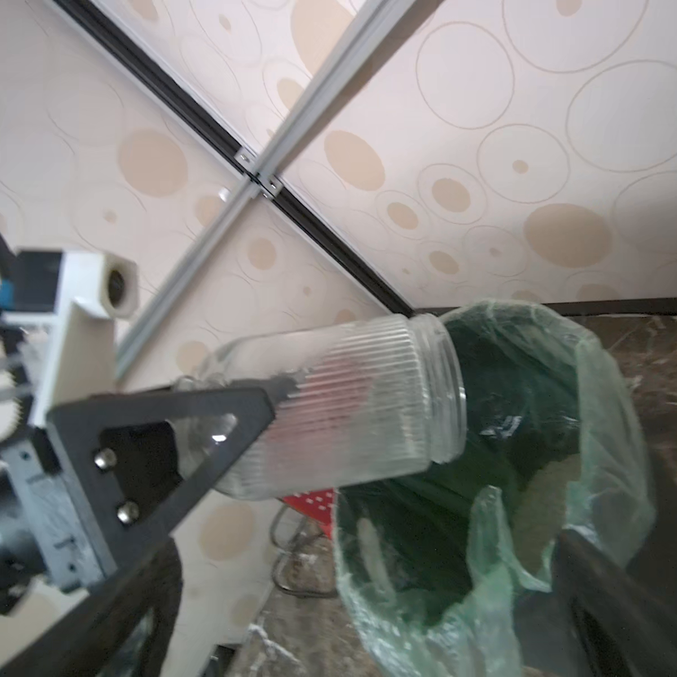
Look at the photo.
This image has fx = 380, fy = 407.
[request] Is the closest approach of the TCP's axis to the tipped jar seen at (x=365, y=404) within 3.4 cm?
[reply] yes
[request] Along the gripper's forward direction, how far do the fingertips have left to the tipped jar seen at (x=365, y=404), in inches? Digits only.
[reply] 3.1
